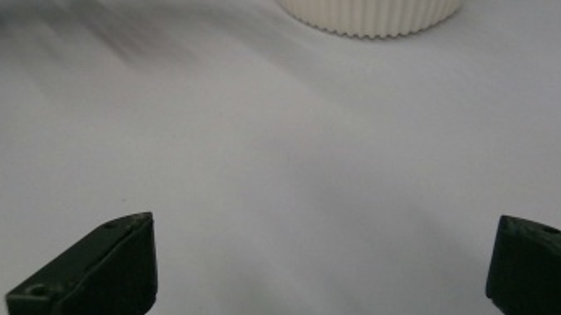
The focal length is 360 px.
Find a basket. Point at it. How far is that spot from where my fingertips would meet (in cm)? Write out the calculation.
Where the fingertips would meet: at (313, 219), depth ~ 11.2 cm
Basket: at (369, 17), depth ~ 22.4 cm
Forward = object depth - fingertip depth = 22.4 - 11.2 = 11.2 cm
Right of the fingertips ~ 4.4 cm
Down from the fingertips ~ -12.0 cm
Straight-line distance = sqrt(forward**2 + right**2 + down**2) = sqrt(11.2**2 + 4.4**2 + (-12.0)**2) = 17.0 cm
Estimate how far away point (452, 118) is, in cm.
19.5
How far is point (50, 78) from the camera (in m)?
0.256
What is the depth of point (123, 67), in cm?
25.4
